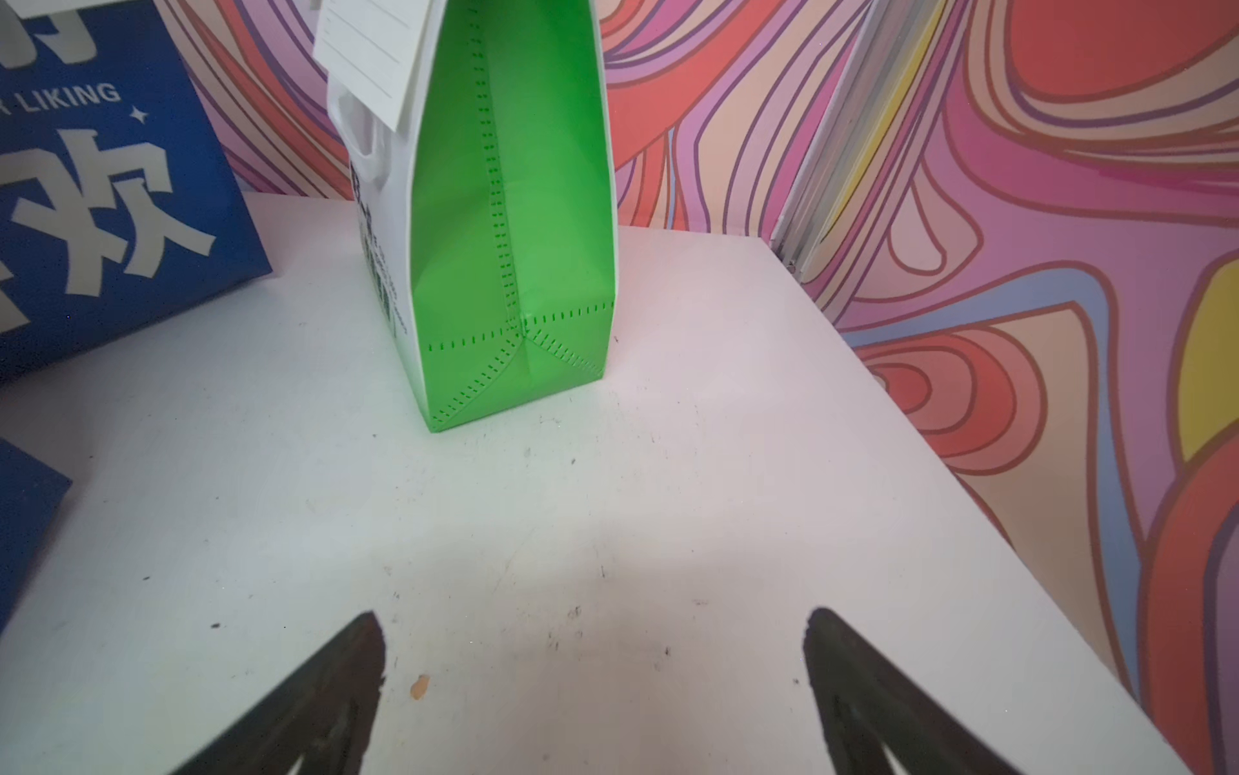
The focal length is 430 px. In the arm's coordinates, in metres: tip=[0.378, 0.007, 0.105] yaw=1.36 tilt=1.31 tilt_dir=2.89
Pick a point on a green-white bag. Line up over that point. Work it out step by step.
Green-white bag: pixel (484, 189)
Spot straight below the gripper: (558, 745)
Error right in the image: about -0.056 m
Error up in the image: about 0.151 m
Image right, in the arm's axes = (cos(yaw), sin(yaw)) = (cos(1.36), sin(1.36)) = (0.209, 0.978)
Image up, in the arm's axes = (-sin(yaw), cos(yaw)) = (-0.978, 0.209)
Move = error right * image right + error up * image up = -0.056 * (0.209, 0.978) + 0.151 * (-0.978, 0.209) = (-0.159, -0.023) m
New position = tip + move = (0.378, 0.007) + (-0.159, -0.023) = (0.219, -0.016) m
Length of the move = sqrt((-0.159)^2 + (-0.023)^2) = 0.161 m
Lined up to begin with (within 0.02 m)? 0.161 >= 0.02, so no
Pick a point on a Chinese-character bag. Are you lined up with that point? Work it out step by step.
Chinese-character bag: pixel (126, 230)
Spot straight below the gripper: (558, 745)
Error right in the image: about -0.253 m
Error up in the image: about 0.186 m
Image right, in the arm's axes = (cos(yaw), sin(yaw)) = (cos(1.36), sin(1.36)) = (0.209, 0.978)
Image up, in the arm's axes = (-sin(yaw), cos(yaw)) = (-0.978, 0.209)
Move = error right * image right + error up * image up = -0.253 * (0.209, 0.978) + 0.186 * (-0.978, 0.209) = (-0.235, -0.209) m
New position = tip + move = (0.378, 0.007) + (-0.235, -0.209) = (0.143, -0.202) m
Length of the move = sqrt((-0.235)^2 + (-0.209)^2) = 0.314 m
Lined up (within 0.02 m)? 0.314 >= 0.02, so no
